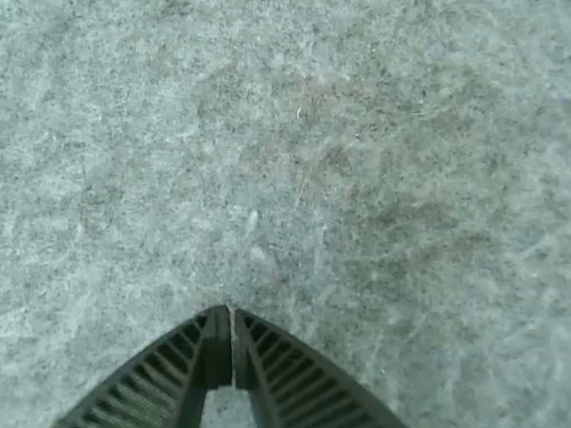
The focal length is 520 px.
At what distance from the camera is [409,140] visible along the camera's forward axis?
6.83 inches

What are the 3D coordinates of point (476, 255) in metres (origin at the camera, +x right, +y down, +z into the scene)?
(0.059, 0.013, 0.166)

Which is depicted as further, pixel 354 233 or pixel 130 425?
pixel 354 233

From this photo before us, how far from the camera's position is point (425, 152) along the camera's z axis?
0.173 metres

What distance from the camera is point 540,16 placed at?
0.615 ft

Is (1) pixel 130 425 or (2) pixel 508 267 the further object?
(2) pixel 508 267

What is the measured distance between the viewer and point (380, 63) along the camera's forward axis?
17.9 cm

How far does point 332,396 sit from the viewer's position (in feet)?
0.309

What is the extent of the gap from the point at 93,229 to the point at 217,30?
80 millimetres

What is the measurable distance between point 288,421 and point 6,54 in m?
0.154

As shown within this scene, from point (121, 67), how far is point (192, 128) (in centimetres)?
3.2

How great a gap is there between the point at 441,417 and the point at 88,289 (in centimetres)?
11.3

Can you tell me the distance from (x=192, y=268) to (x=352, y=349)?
55mm

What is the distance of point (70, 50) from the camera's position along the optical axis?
0.570 ft

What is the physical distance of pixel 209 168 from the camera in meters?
0.169

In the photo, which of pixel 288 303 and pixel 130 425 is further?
pixel 288 303

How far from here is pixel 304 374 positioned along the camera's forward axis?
10.0 cm

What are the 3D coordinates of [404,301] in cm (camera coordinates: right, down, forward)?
(3.7, 2.7, 16.1)

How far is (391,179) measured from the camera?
0.170 m

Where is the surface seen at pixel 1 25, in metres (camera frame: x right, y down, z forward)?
(-0.096, -0.064, 0.173)

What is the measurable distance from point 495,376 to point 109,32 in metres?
0.166
